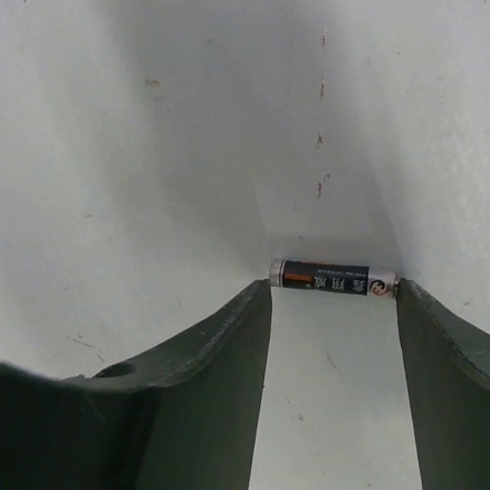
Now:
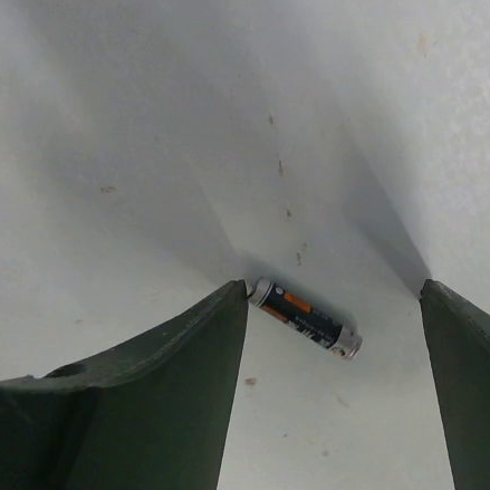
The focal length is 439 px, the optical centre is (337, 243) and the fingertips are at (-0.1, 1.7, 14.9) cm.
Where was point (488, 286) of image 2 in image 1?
out of view
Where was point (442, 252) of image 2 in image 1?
[464, 211]
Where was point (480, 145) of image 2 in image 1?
out of view
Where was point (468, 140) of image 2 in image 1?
out of view
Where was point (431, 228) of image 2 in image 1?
[457, 183]
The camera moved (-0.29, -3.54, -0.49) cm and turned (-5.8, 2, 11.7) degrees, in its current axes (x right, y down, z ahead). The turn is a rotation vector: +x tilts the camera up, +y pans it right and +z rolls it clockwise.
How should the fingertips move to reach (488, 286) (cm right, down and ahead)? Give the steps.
In image 1: out of view, so can't triangulate
Depth: about 15.1 cm
Right of the camera = (x - centre x) * depth / focal length = (488 - 337) * 15.1 / 439 = 5.2 cm
Down from the camera = (y - centre y) * depth / focal length = (286 - 243) * 15.1 / 439 = 1.5 cm
Offset = (right, down, depth) - fingertips = (5.2, 1.5, 15.1) - (-0.1, 1.7, 14.9) = (5.3, -0.2, 0.2) cm
Would the fingertips close on that exact spot? no
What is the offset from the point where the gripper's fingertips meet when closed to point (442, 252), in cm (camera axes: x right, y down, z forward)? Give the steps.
In image 1: (464, 211)
Lens distortion: small
Without the rotation = (464, 211) rotated by (5.8, -2, -11.7) degrees = (436, 143)
Shift in y = 143 - 252 = -109 px
Pixels from centre = 143 - 243 = -100 px
Depth = (focal length * move down - pixels from centre * move ahead) / shift = (439 * (-3.54) - (-100) * (-0.49)) / (-109) = (-1554.06 - 49) / (-109) = -1603.06 / (-109) = 14.7 cm
Right of the camera = (x - centre x) * depth / focal length = (442 - 337) * 14.7 / 439 = 3.5 cm
Down from the camera = (y - centre y) * depth / focal length = (252 - 243) * 14.7 / 439 = 0.3 cm
Offset = (right, down, depth) - fingertips = (3.5, 0.3, 14.7) - (-0.1, 1.7, 14.9) = (3.6, -1.4, -0.2) cm
Would the fingertips close on that exact spot? maybe
